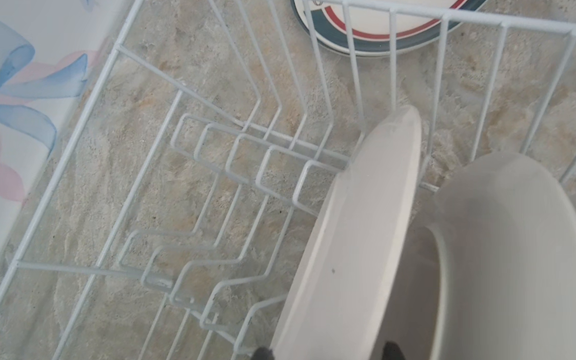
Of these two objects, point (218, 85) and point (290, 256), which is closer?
point (290, 256)

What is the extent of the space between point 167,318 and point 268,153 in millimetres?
159

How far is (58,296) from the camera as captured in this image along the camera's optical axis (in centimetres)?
37.7

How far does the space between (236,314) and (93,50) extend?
0.379m

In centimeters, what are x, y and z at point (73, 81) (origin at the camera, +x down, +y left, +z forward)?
(-11.8, 26.9, 46.2)

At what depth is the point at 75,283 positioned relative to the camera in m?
0.371

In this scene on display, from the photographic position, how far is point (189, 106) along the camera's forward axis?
1.182 feet

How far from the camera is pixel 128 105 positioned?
400mm

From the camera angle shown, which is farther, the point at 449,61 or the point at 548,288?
the point at 449,61

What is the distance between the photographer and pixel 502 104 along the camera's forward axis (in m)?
0.233

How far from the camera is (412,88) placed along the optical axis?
0.262 meters

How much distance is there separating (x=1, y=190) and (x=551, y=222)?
0.539 metres

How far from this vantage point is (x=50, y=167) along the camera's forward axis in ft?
1.413

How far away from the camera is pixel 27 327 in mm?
386

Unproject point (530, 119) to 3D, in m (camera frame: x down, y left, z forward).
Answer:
(-0.039, -0.168, 0.223)

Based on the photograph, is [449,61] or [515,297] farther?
[449,61]

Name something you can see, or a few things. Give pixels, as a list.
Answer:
- racked plate [345,258]

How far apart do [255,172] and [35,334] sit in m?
0.279
